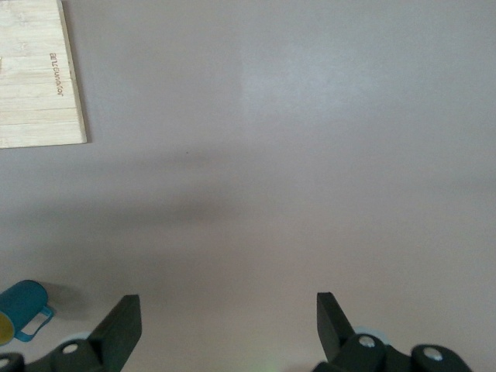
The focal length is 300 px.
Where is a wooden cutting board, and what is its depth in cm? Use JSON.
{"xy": [40, 105], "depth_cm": 53.3}
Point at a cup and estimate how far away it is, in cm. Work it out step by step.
Position in the image: (23, 301)
Endpoints: (26, 280), (26, 341)
Size in the image = 341 - 280 = 61 px
Actual size ≈ 11.6 cm
Distance = focal length · actual size / size in the image = 300 · 11.6 / 61 = 57.0 cm
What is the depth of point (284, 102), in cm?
54.2
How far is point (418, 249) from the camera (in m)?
0.604
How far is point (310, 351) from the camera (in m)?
0.663
